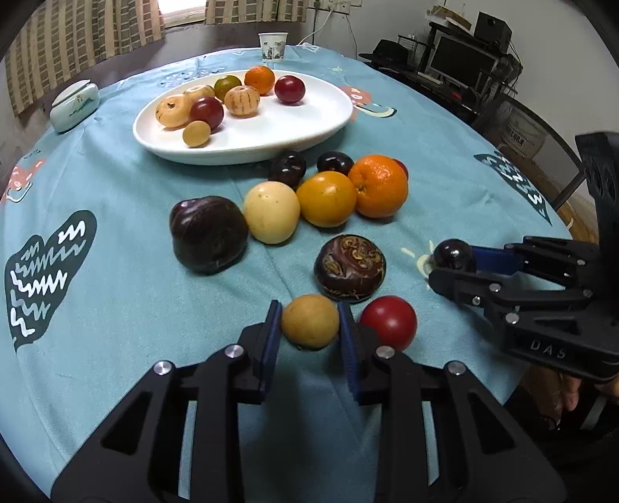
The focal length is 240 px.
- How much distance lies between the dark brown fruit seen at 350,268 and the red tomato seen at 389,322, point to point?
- 36 mm.
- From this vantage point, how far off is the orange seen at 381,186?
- 150 mm.
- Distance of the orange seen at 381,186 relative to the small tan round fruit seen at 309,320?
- 99 mm.
